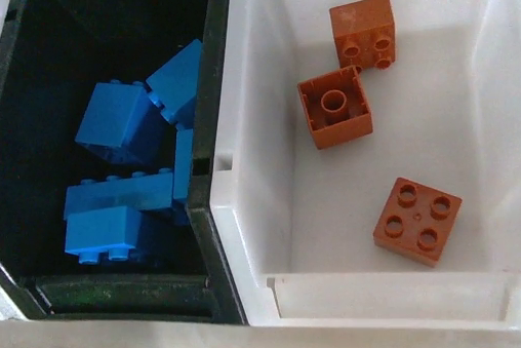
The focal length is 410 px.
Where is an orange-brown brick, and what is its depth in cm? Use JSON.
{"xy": [417, 217], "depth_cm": 18.4}
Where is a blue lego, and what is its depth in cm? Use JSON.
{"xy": [121, 129], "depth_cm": 21.8}
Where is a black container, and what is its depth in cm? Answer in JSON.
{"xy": [78, 30], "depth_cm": 22.9}
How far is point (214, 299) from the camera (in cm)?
17.2
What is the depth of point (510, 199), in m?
0.162
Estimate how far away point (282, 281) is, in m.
0.163
